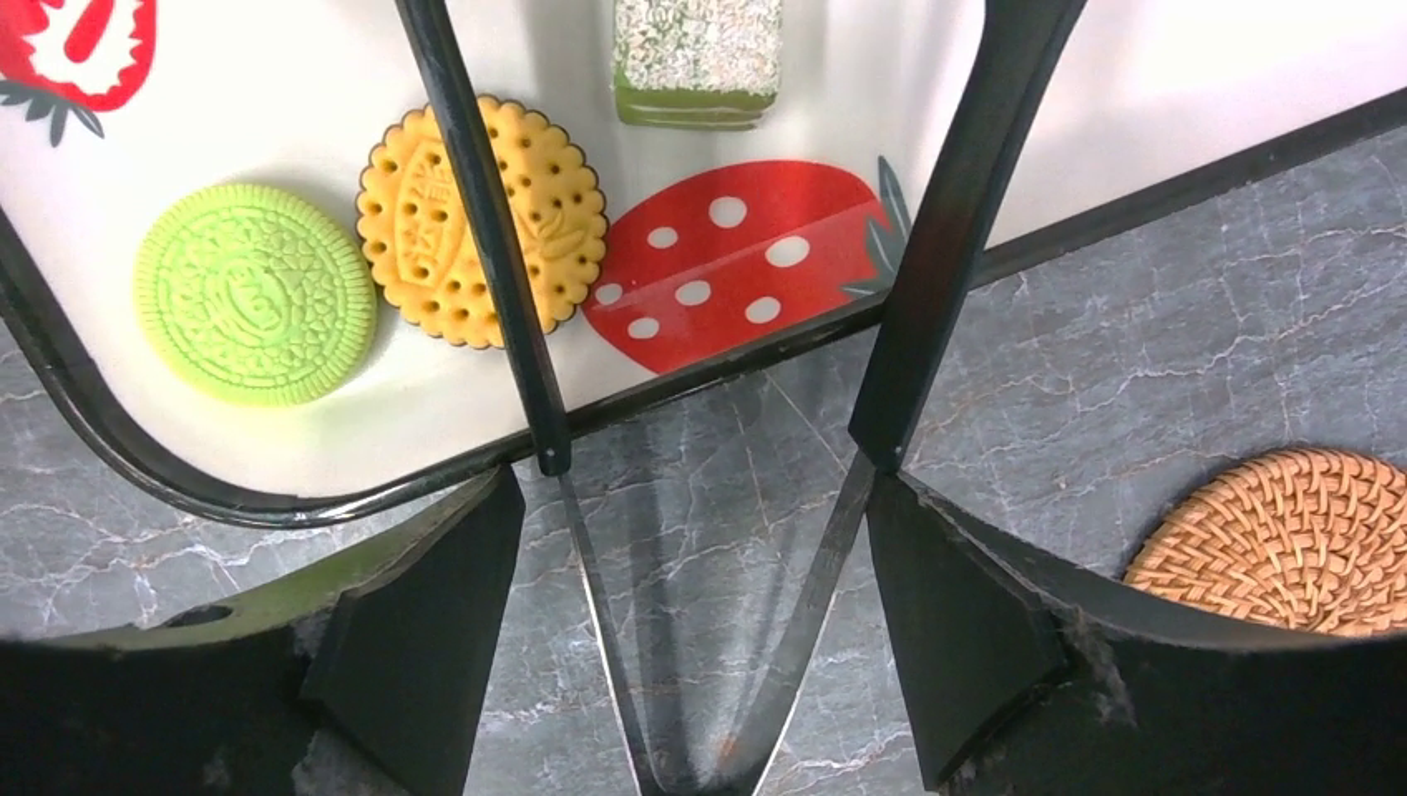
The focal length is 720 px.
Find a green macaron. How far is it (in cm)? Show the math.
Pixel: (256, 291)
Endpoints: (135, 295), (374, 295)
Size in pixels = 374 - 135 = 239 px
Physical size ≈ 4.5 cm
Depth = focal length · physical size / size in pixels = 720 · 4.5 / 239 = 13.6 cm
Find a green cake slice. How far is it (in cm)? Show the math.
Pixel: (696, 45)
Endpoints: (614, 65), (778, 65)
Size in pixels = 778 - 614 = 164 px
Physical size ≈ 2.7 cm
Depth = focal length · physical size / size in pixels = 720 · 2.7 / 164 = 11.9 cm
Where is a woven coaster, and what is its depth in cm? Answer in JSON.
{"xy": [1276, 551], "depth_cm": 17.8}
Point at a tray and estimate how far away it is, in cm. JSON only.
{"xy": [256, 90], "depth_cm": 13.9}
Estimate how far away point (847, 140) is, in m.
0.15
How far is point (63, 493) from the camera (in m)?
0.16
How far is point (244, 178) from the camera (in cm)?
14.2
